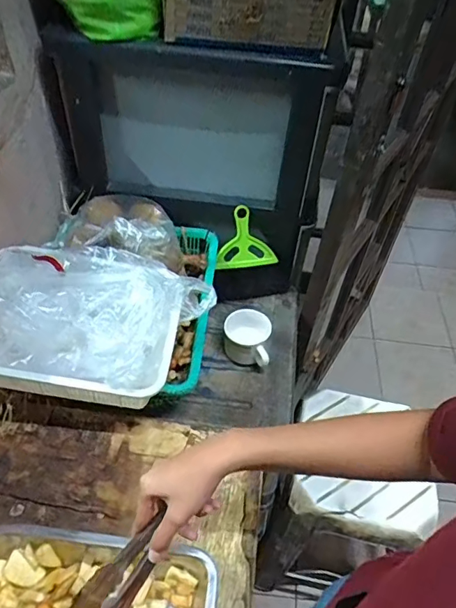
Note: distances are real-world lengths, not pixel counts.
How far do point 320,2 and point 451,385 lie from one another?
1583 mm

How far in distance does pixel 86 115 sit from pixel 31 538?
65.9 centimetres

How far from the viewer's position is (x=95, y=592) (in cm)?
51.8

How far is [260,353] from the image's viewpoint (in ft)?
2.738

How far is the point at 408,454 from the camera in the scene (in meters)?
0.446

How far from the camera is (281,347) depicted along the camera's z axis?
0.914 m

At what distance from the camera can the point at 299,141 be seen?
2.938 ft

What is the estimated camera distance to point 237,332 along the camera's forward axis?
2.900 feet

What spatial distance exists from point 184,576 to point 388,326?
1.449 m

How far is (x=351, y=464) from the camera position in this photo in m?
0.452

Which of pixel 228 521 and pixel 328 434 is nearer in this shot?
pixel 328 434

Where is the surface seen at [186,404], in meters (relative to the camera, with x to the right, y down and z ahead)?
(-0.070, 0.168, 0.815)

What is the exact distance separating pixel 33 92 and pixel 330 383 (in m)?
1.496

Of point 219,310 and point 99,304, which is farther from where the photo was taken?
point 219,310

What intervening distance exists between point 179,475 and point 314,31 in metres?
0.626

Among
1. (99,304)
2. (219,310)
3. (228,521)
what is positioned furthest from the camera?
(219,310)

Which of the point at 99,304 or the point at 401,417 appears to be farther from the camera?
the point at 99,304

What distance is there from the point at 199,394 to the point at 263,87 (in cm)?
52.4

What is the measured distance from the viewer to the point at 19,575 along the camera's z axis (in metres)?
0.555

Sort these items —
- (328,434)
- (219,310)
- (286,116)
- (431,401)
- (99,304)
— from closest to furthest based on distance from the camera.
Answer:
1. (328,434)
2. (99,304)
3. (286,116)
4. (219,310)
5. (431,401)

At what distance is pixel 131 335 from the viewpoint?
643 mm

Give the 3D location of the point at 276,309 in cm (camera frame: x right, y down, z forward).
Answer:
(9.6, 1.0, 96.6)

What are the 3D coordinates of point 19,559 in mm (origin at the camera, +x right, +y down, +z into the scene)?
(-241, 294, 559)
